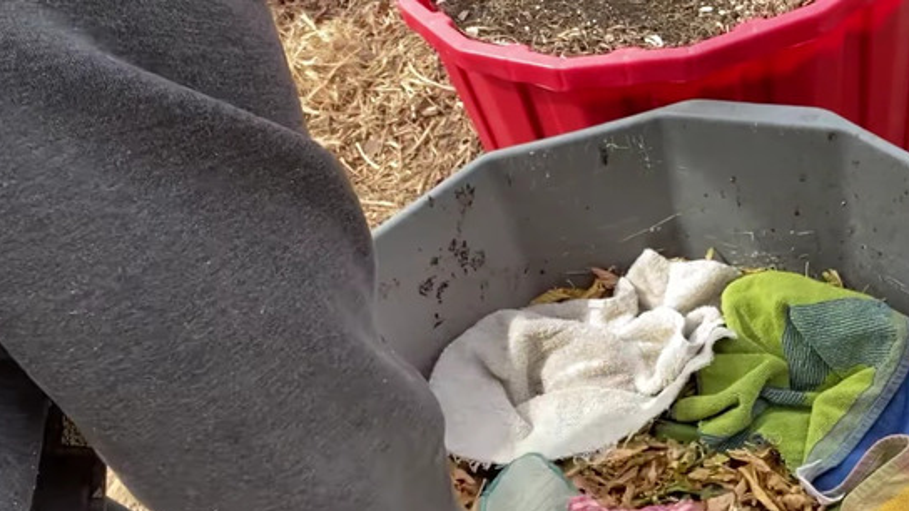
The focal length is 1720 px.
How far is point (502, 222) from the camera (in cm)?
162.2
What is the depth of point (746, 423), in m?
1.56
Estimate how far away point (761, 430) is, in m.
1.57
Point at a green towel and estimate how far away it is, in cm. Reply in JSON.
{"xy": [796, 369], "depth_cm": 159.4}
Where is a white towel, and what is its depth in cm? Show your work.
Pixel: (580, 363)
Opposite edges: (446, 426), (737, 276)
Span in pixels = sqrt((737 - 446)^2 + (426 - 276)^2) = 327 px
Physical span: about 30.9 cm
Distance = focal length * physical span / span in pixels = 1720 * 30.9 / 327 = 162.5 cm
